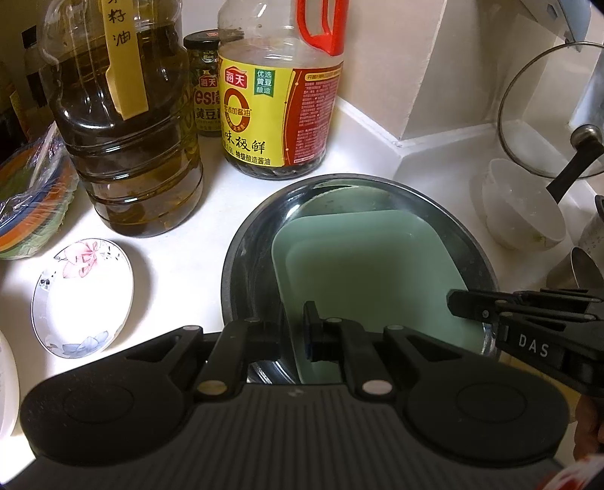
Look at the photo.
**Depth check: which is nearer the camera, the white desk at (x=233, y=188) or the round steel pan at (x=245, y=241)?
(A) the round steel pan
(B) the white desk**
A

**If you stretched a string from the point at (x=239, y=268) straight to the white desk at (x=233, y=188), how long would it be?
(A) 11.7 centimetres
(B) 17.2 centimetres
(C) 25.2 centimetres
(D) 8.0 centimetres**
A

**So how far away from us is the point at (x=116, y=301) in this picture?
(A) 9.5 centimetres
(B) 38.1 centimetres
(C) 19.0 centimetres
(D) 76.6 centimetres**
C

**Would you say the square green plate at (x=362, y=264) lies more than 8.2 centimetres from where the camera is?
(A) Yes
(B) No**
A

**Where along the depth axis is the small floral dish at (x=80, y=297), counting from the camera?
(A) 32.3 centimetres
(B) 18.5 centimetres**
B

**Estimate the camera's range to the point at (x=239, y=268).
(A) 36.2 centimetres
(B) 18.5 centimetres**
B

